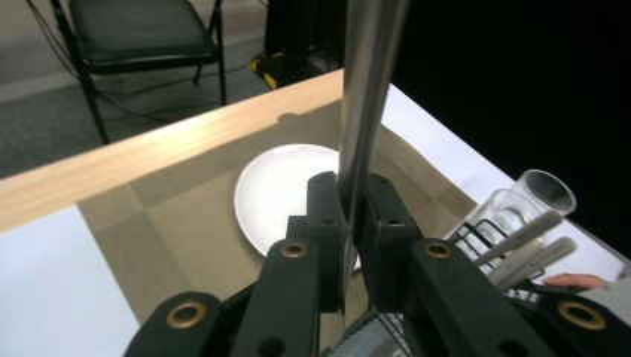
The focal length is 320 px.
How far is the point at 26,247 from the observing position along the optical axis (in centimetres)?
32.7

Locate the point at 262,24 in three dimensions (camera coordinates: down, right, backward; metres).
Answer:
(-0.965, -0.334, -2.013)

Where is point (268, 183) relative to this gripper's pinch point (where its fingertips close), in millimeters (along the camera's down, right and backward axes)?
(-1, -74, -324)

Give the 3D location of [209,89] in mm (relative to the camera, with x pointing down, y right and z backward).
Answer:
(-422, -509, -1533)

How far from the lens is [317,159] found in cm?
47.8

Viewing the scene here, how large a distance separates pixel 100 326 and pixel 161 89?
4.493 feet

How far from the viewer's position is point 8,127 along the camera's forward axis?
116.2 centimetres

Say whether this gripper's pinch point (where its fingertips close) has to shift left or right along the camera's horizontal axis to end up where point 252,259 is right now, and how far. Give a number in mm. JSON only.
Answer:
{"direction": "left", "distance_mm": 83}

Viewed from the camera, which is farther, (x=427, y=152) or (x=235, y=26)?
(x=235, y=26)

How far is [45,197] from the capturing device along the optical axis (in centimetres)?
38.3

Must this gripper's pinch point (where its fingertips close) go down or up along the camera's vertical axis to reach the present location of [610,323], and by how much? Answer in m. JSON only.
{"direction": "down", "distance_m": 0.017}

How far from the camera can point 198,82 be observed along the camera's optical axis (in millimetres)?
1547

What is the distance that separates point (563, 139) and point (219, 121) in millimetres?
814

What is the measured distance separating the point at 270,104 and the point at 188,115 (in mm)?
963

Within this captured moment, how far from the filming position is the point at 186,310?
58 millimetres

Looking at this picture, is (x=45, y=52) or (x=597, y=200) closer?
(x=597, y=200)

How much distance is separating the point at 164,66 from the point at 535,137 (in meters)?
1.089

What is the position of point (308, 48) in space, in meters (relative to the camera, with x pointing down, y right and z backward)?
(-0.696, -0.039, -1.722)

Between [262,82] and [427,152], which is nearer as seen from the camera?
[427,152]

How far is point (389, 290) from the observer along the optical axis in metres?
0.081

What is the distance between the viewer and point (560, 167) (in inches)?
32.34

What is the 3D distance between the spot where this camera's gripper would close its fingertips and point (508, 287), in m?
0.257

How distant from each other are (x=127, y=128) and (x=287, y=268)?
1.445 m

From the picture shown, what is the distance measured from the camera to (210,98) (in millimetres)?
1498

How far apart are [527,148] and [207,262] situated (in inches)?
33.81

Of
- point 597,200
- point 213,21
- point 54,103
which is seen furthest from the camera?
point 54,103

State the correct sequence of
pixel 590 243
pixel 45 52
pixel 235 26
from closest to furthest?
pixel 590 243 < pixel 45 52 < pixel 235 26
